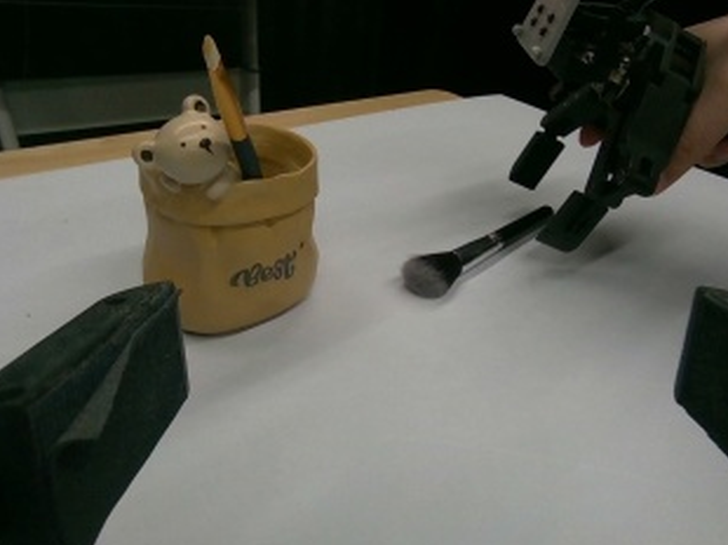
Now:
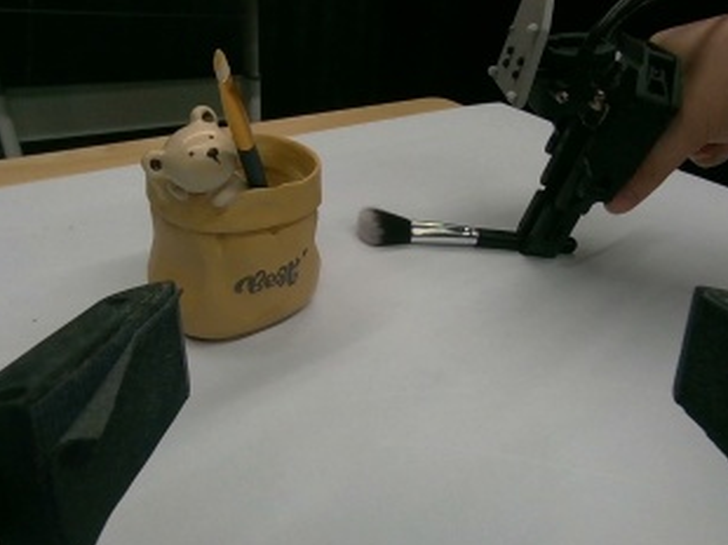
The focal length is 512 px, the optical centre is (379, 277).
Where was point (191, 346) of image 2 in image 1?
[188, 344]
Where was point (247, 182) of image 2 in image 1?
[242, 173]
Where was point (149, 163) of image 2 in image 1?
[140, 154]
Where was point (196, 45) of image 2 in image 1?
[194, 38]
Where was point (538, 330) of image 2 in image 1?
[539, 323]
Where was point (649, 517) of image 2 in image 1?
[652, 514]
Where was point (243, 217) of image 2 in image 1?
[237, 209]
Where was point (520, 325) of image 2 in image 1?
[520, 318]
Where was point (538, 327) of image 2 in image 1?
[539, 321]
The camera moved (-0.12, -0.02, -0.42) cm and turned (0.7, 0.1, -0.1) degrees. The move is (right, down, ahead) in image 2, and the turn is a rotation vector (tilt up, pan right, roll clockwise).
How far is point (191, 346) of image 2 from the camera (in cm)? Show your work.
Same point in image 1: (188, 344)
Lens distortion: small
With the camera's turn undone = (188, 344) rotated by (-0.7, -0.1, 0.1) degrees = (187, 350)
Disparity in x = 187 - 191 = -4 px, too small to triangulate
Estimated depth ≈ 24.1 cm
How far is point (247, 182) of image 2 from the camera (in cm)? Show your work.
Same point in image 1: (242, 173)
Lens distortion: small
With the camera's turn undone = (242, 173) rotated by (-0.7, -0.1, 0.1) degrees = (242, 179)
Disparity in x = 242 - 247 = -5 px, too small to triangulate
Estimated depth ≈ 21.1 cm
